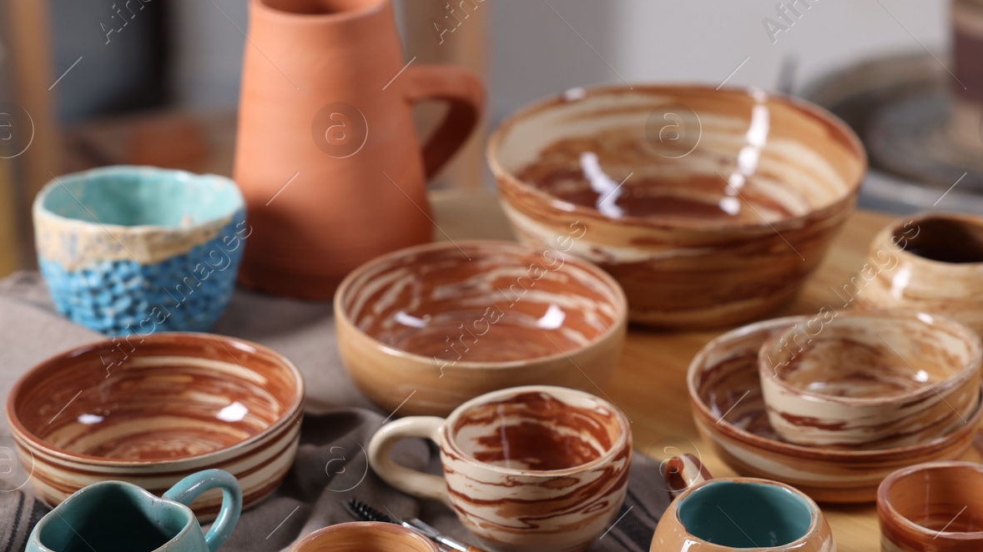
* **camera-to-stacked bowl at pixel <839, 398> distance:** 102.9 cm
* **depth order the large brown swirl bowl at pixel <680, 192> vs the small glazed cup at pixel <520, 469> - farther:** the large brown swirl bowl
* **depth at the brown rimmed mug at pixel <975, 281>:** 113.2 cm
* **real distance the brown rimmed mug at pixel <975, 281> to the large brown swirl bowl at pixel <680, 192>:** 25.2 cm
* **the terracotta clay pitcher at pixel <335, 132> depth from viewpoint:** 122.5 cm
* **estimated depth of pixel <281, 193>:** 123.9 cm
* **the small glazed cup at pixel <520, 469> → the stacked bowl at pixel <839, 398> length:** 16.9 cm
